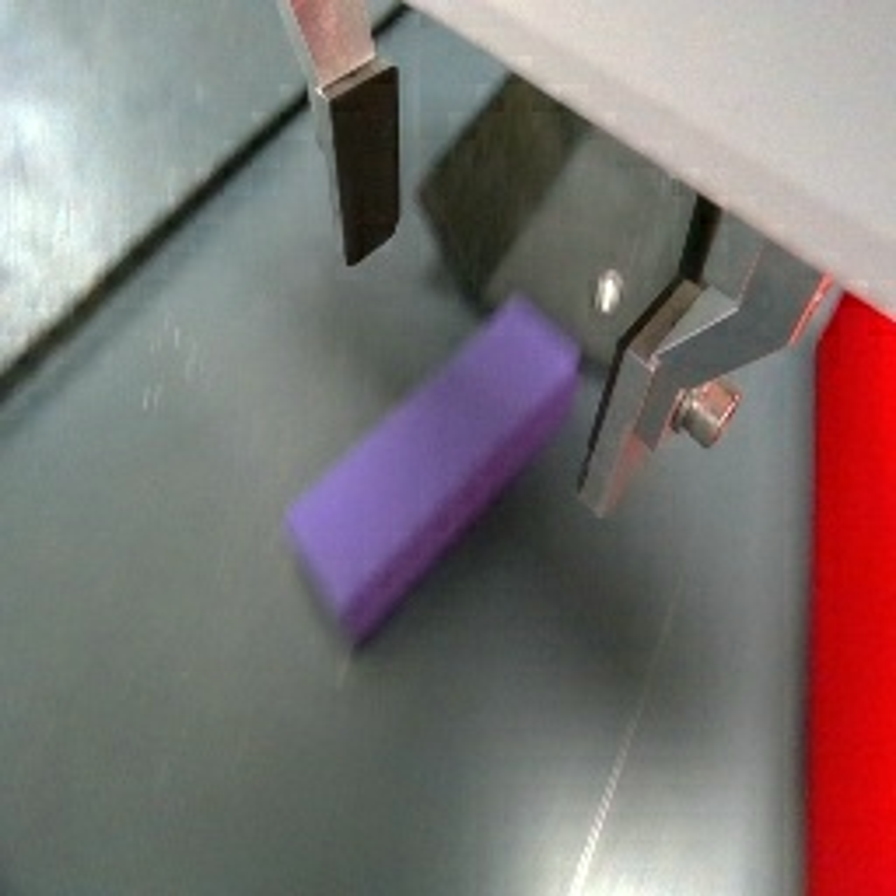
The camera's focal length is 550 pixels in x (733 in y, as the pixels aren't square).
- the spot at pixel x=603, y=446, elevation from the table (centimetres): 5.6
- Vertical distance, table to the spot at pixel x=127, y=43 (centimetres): 4.8
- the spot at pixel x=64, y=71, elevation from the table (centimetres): 5.1
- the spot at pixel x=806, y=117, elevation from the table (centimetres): 12.6
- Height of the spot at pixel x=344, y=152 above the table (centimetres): 7.2
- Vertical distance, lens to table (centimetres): 15.7
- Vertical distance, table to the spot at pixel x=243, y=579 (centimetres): 0.0
